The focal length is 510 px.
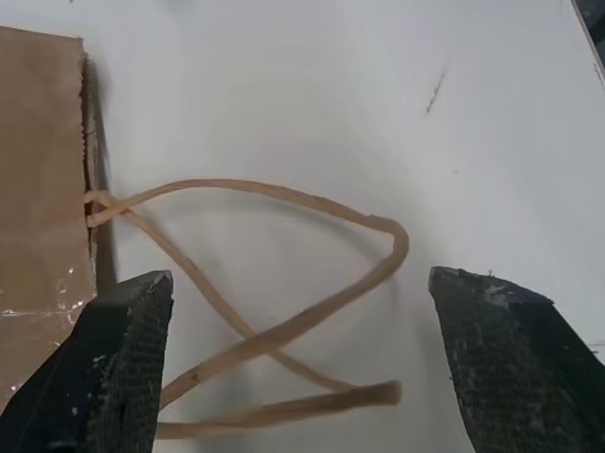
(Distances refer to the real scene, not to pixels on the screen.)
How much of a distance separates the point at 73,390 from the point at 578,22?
0.177 metres

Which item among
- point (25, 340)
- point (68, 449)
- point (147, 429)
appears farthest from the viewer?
point (25, 340)

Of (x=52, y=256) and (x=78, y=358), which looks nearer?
(x=78, y=358)

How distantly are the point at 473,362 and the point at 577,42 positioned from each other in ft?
0.409

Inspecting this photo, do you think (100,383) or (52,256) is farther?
(52,256)

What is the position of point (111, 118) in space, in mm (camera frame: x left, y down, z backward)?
(65, -37, -169)

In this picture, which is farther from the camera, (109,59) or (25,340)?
(109,59)

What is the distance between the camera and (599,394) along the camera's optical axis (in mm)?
65

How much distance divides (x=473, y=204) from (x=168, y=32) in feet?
0.392

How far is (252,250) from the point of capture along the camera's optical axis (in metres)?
0.154

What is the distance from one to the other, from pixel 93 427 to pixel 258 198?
0.350ft

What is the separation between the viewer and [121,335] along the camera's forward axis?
71 mm

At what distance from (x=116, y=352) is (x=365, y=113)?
4.78 inches

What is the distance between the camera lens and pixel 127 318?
2.92 inches

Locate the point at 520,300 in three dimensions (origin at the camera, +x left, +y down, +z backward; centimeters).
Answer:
(-3.3, 1.2, -8.0)

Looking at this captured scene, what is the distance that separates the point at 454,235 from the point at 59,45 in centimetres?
12.9

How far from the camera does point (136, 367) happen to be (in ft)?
0.245

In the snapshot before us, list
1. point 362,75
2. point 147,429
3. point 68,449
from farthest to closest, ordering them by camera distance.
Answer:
point 362,75, point 147,429, point 68,449

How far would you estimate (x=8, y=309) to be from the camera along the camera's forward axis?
0.127m

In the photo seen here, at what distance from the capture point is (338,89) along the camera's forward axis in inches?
6.70

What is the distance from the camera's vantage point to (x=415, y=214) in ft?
0.508

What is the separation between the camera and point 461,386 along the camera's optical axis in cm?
9.3

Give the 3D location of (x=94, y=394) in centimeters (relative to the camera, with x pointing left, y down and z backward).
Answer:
(2.6, 2.1, -6.1)
